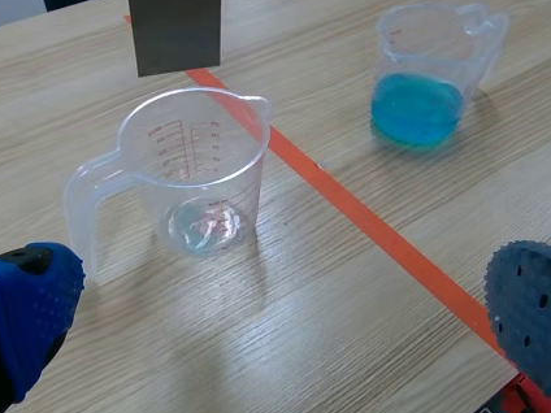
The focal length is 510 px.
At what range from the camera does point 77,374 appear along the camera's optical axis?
291 millimetres

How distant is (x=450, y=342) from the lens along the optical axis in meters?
0.318

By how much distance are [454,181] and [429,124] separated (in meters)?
0.051

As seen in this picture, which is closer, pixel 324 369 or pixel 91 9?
pixel 324 369

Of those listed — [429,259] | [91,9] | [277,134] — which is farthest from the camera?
[91,9]

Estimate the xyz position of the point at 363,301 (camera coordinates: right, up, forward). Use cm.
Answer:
(5.7, -6.3, 33.6)

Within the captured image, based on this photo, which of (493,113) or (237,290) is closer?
(237,290)

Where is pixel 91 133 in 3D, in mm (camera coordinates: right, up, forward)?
(-163, 65, 447)

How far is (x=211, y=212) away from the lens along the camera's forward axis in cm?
31.4

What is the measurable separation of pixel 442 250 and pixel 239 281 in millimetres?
146

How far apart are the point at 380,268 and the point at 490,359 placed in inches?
3.51

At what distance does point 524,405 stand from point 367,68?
1.153ft

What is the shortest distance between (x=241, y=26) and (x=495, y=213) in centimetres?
34.8

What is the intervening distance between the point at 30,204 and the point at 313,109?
0.259 meters

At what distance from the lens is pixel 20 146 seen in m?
0.431

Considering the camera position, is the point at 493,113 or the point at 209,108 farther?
the point at 493,113

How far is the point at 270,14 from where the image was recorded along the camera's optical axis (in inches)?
23.93

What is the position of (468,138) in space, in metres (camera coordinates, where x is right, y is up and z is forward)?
(0.167, 0.059, 0.459)

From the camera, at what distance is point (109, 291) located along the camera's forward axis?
0.333 m

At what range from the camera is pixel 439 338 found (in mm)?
320

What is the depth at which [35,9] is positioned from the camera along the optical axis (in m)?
1.210

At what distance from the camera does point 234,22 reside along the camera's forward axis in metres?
0.591

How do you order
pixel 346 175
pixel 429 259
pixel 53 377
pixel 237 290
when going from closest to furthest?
pixel 53 377
pixel 237 290
pixel 429 259
pixel 346 175
